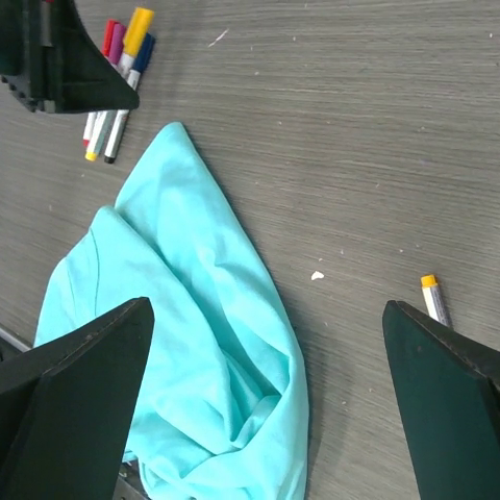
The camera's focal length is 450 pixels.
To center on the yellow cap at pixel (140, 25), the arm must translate left.
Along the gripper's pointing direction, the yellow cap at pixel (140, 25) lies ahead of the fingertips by 0.367 m.
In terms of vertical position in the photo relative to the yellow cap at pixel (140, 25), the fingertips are further down.
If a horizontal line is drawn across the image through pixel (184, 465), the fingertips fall above it.
